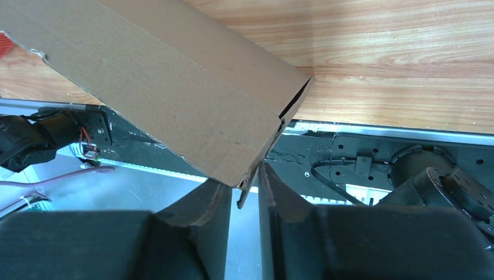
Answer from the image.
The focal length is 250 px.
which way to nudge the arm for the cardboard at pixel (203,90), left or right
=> left
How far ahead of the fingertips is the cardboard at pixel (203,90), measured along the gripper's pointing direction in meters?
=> 0.026
